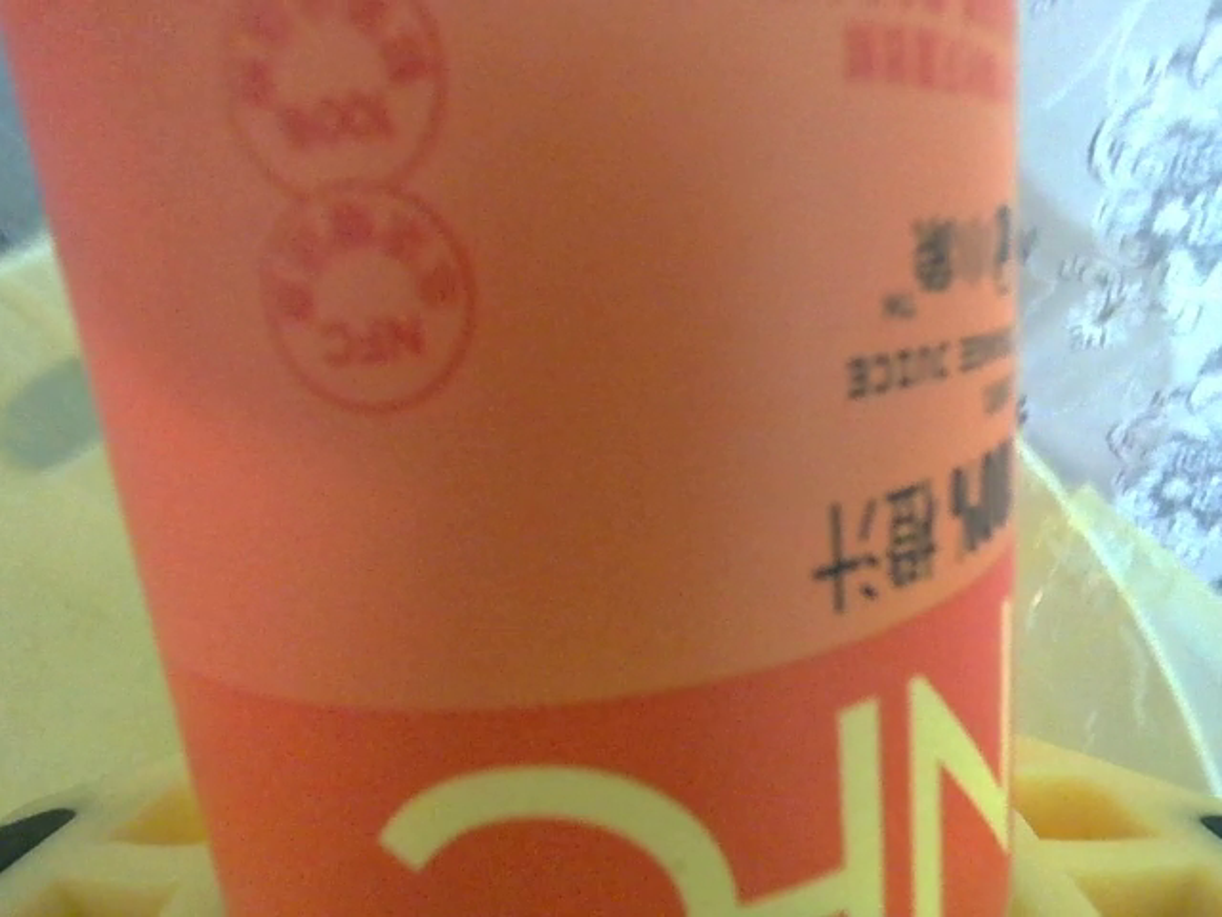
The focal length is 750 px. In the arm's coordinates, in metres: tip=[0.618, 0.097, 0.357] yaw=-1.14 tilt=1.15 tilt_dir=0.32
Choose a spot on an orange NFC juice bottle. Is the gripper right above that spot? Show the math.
Orange NFC juice bottle: at (556, 440)
Spot straight below the gripper: (630, 741)
Error right in the image: about -0.019 m
Error up in the image: about -0.002 m
Image right, in the arm's axes = (cos(yaw), sin(yaw)) = (cos(-1.14), sin(-1.14)) = (0.418, -0.909)
Image up, in the arm's axes = (-sin(yaw), cos(yaw)) = (0.909, 0.418)
Move = error right * image right + error up * image up = -0.019 * (0.418, -0.909) + (-0.002) * (0.909, 0.418) = (-0.010, 0.016) m
Target = tip + move = (0.618, 0.097) + (-0.010, 0.016) = (0.608, 0.113) m
Length of the move = sqrt((-0.010)^2 + 0.016^2) = 0.019 m
Lined up (within 0.02 m)? 0.019 < 0.02, so yes
